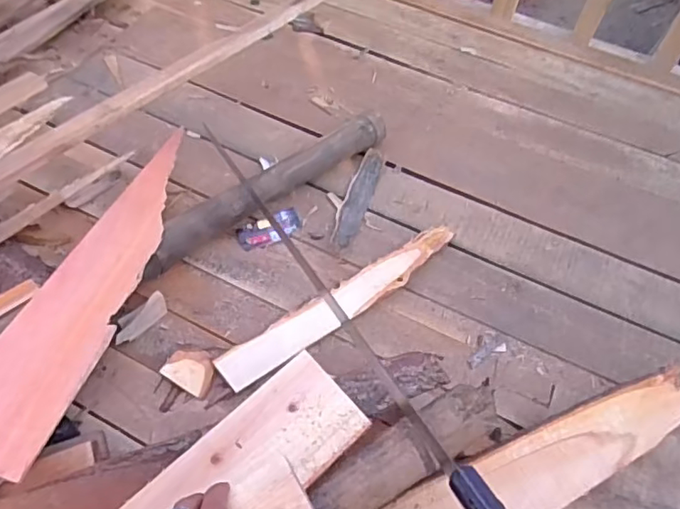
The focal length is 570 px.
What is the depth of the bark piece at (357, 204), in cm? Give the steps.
Edge pixels: (376, 149), (336, 248)
Real span ≈ 19.5 cm
Span in the image = √((376 − 336)² + (248 − 149)²) = 107 px
Distance = focal length × real span / span in the image = 570 × 19.5 / 107 = 103.9 cm
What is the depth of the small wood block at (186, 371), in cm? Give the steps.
Edge pixels: (168, 358), (210, 386)
Real span ≈ 7.3 cm
Span in the image = √((210 − 168)² + (386 − 358)²) = 50 px
Distance = focal length × real span / span in the image = 570 × 7.3 / 50 = 83.2 cm
